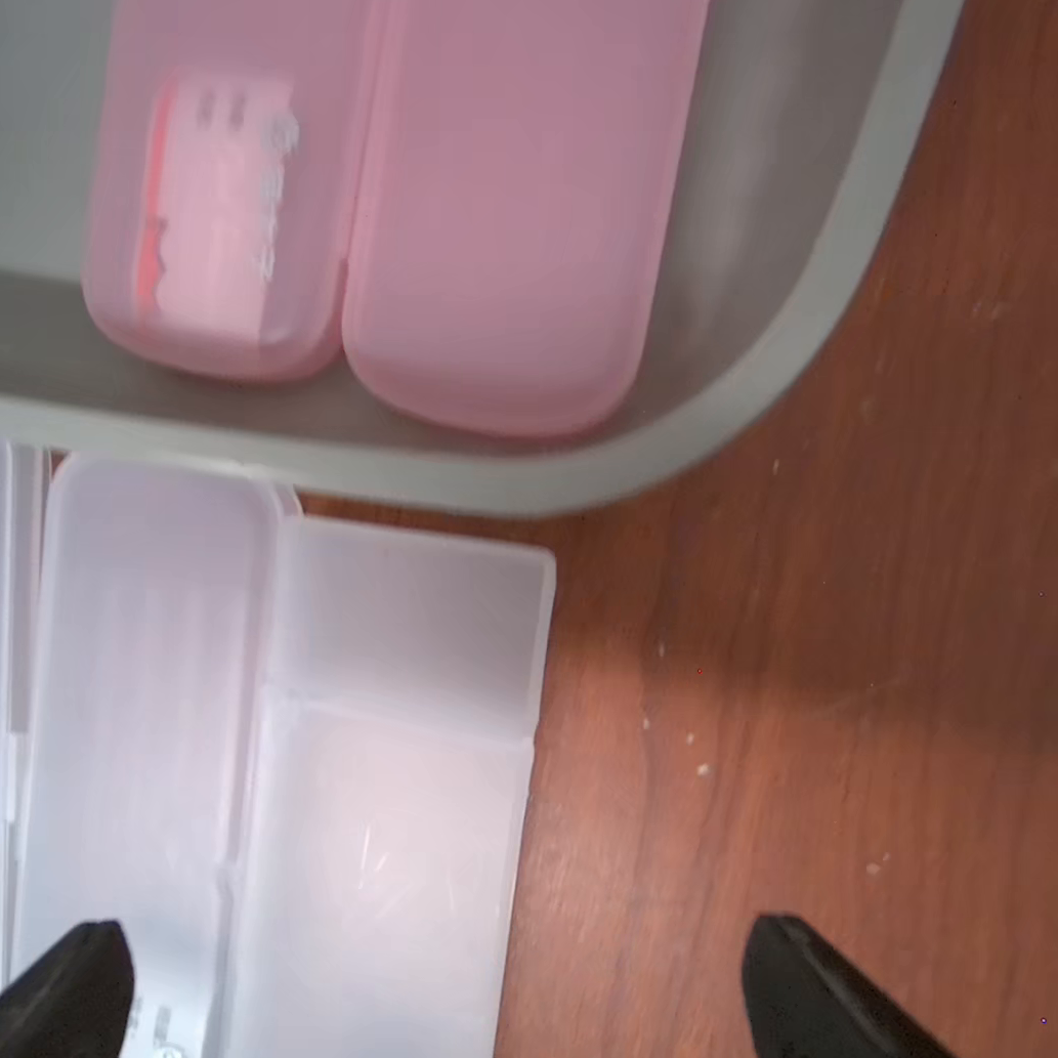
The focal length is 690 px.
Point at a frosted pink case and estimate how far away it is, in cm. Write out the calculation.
Location: (538, 72)
Opposite edges: (365, 157), (668, 212)
Size in the image = sqrt((668 - 365)^2 + (212 - 157)^2) = 308 px
Real size ≈ 7.1 cm
Depth = focal length * real size / size in the image = 690 * 7.1 / 308 = 15.9 cm
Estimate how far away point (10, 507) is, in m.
0.207
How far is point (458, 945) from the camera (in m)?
0.191
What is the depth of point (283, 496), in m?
0.193
